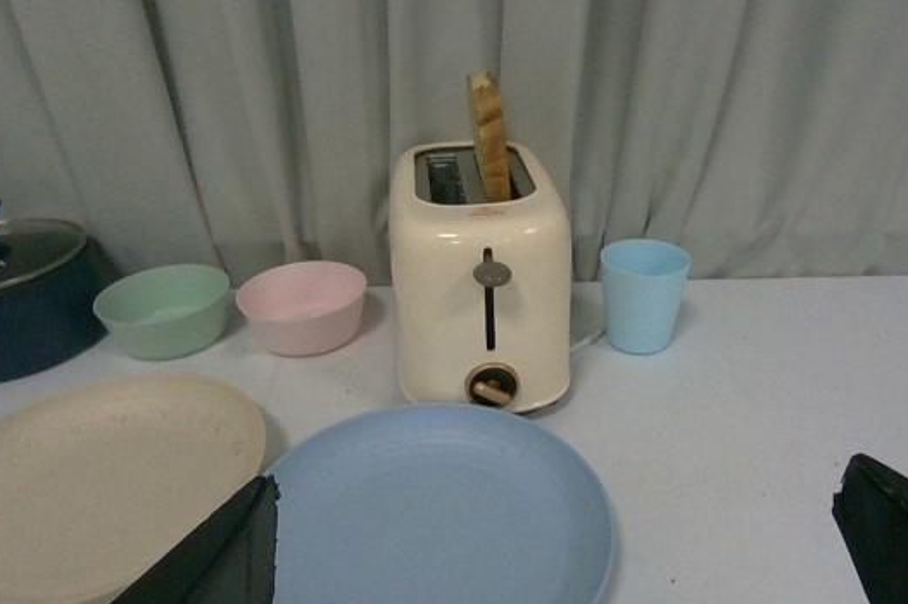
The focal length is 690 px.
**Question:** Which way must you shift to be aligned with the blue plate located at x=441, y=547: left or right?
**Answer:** left

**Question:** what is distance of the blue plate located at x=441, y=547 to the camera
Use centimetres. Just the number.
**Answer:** 41.7

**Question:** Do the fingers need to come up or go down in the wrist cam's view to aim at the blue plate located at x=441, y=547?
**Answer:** down

